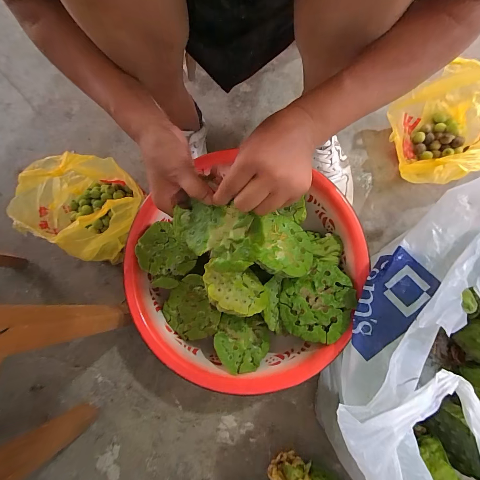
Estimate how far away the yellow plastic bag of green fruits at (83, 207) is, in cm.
45.1
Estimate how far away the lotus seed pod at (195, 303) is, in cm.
40.5
